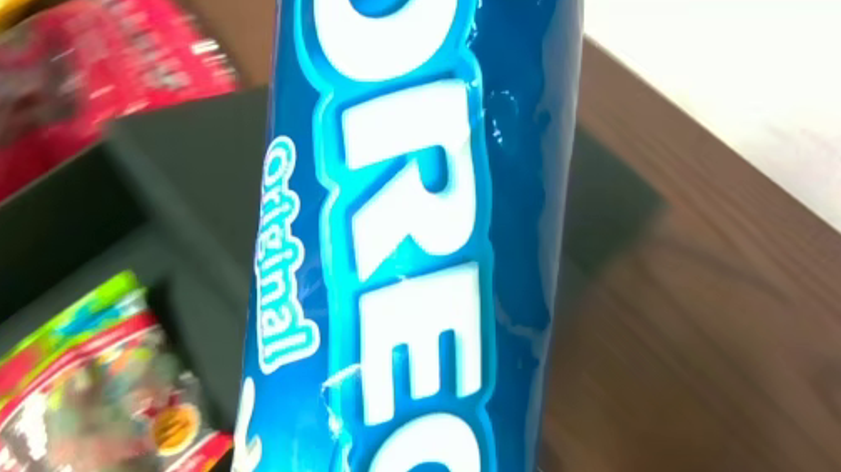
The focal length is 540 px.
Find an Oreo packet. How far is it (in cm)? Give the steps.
Pixel: (414, 169)
Opposite edges: (255, 277), (552, 307)
Size in pixels = √((552 − 255)² + (307 − 277)²) = 299 px
Actual size ≈ 4.1 cm
Depth = focal length × actual size / size in pixels = 540 × 4.1 / 299 = 7.4 cm
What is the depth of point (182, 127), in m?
0.250
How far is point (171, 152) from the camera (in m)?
0.243
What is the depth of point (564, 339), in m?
0.306
